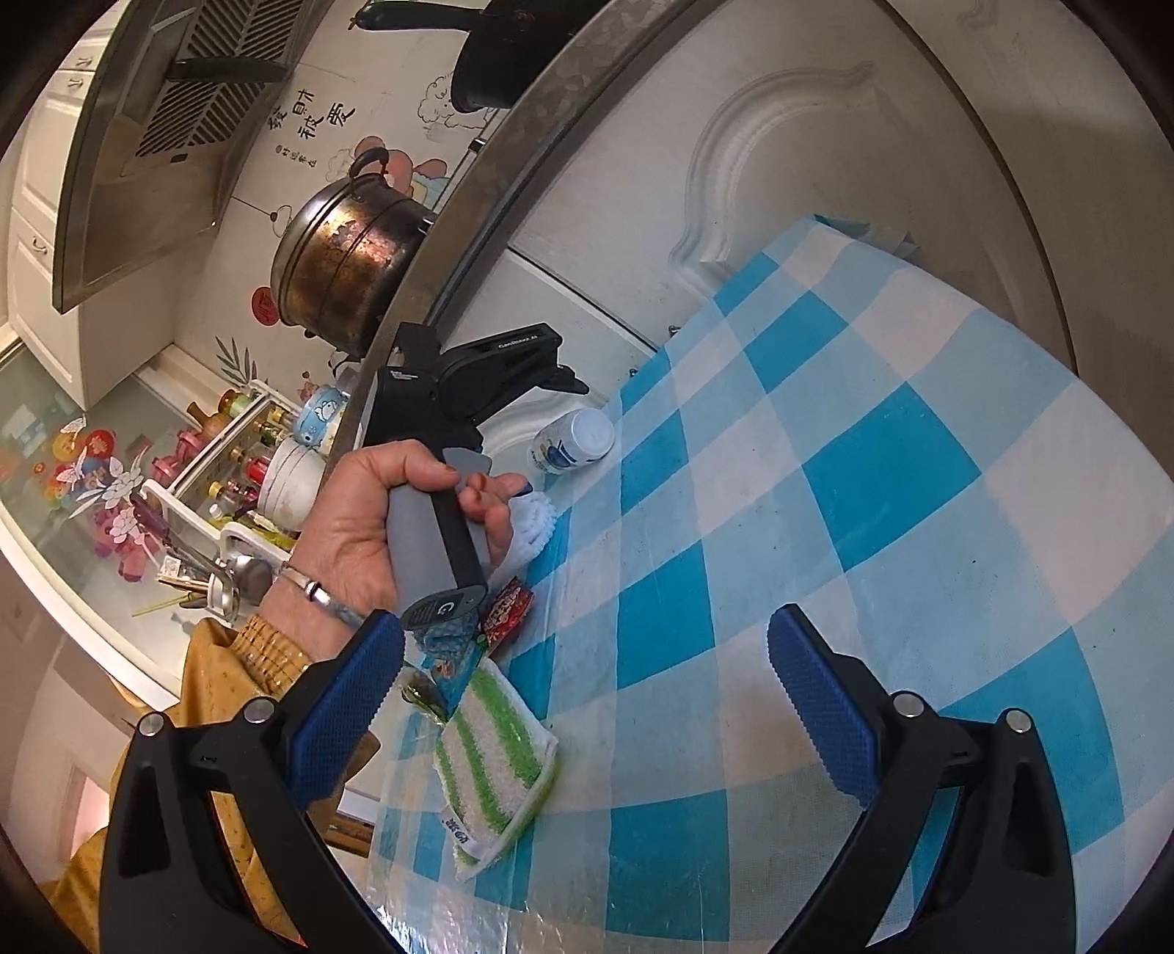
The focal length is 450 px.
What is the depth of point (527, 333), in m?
0.273
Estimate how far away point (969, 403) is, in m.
0.109
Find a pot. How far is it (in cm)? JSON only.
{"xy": [345, 257], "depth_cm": 46.6}
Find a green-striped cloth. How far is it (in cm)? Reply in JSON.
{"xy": [492, 742], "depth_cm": 20.5}
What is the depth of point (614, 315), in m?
0.359
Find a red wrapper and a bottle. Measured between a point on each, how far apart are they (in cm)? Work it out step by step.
Red wrapper: at (507, 606), depth ≈ 30.0 cm
Bottle: at (577, 445), depth ≈ 32.2 cm
Difference in the image plane ≈ 12.2 cm
Depth difference = 32.2 - 30.0 = 2.2 cm
Distance = √(difference in the image plane² + depth difference²) = √(12.2² + 2.2²) = 12.4 cm
